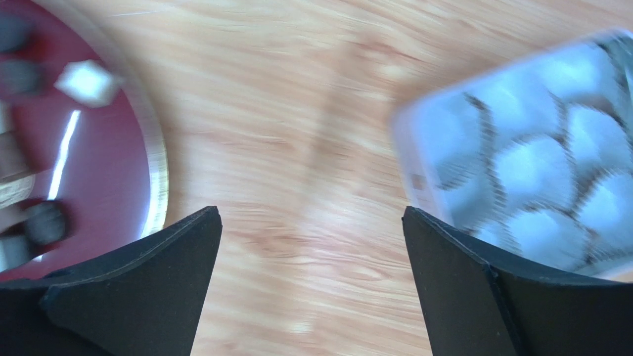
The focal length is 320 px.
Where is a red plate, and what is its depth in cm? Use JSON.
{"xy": [93, 147], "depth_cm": 26.6}
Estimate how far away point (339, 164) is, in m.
0.286
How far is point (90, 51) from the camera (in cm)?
25.1
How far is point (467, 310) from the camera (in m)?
0.086
